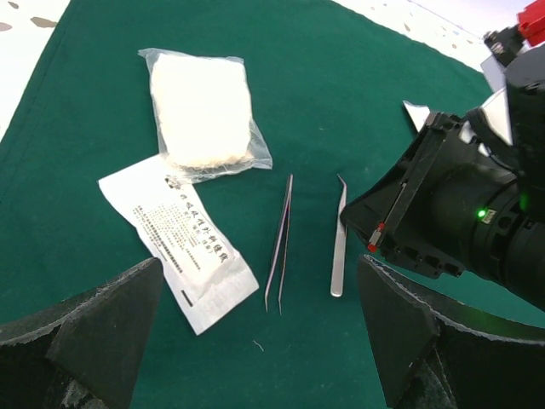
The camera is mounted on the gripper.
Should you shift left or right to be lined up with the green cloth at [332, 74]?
right

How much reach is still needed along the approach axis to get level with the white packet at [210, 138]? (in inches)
5.3

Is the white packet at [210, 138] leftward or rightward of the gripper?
left

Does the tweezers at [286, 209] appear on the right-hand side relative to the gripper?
Yes.

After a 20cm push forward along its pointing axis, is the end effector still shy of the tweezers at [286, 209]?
No.

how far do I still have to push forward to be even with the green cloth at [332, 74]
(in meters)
0.287

